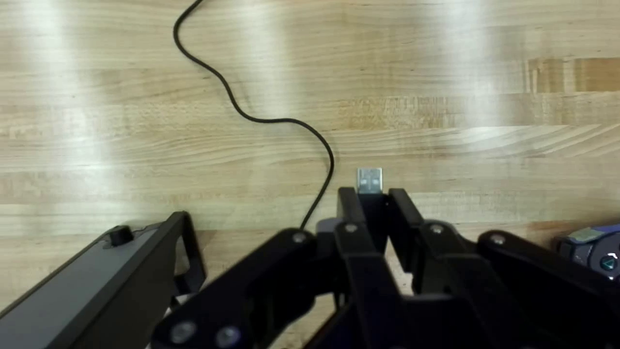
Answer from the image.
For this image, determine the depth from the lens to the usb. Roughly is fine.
Approximately 17 centimeters
